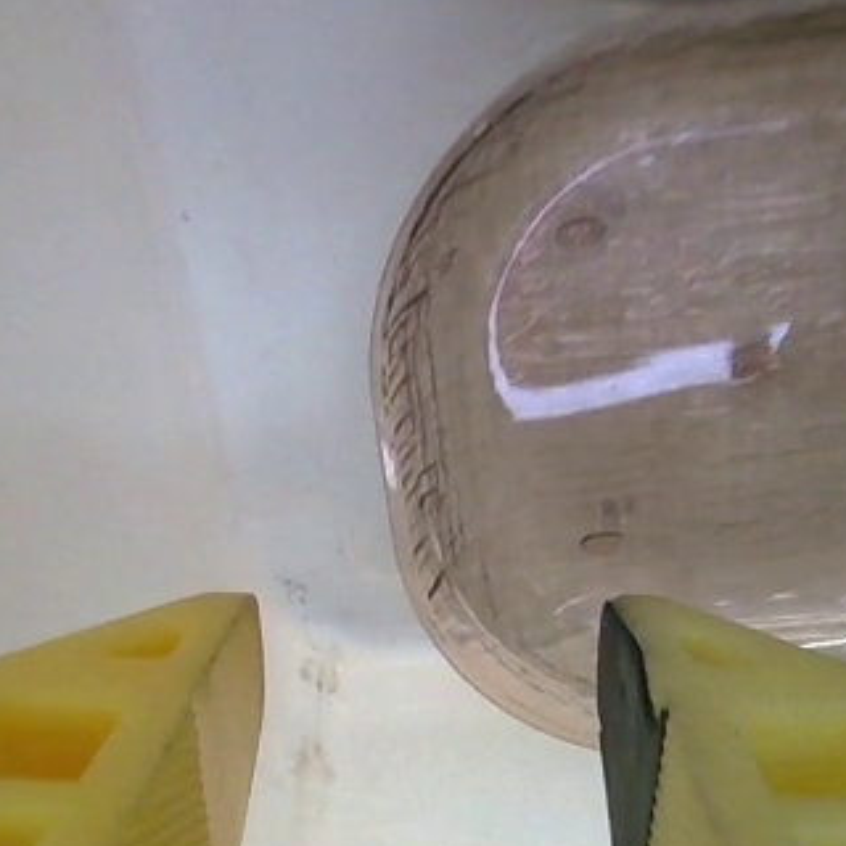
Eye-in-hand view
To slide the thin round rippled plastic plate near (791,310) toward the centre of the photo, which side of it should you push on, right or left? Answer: right
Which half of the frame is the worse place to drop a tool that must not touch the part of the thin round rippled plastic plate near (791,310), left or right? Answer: right
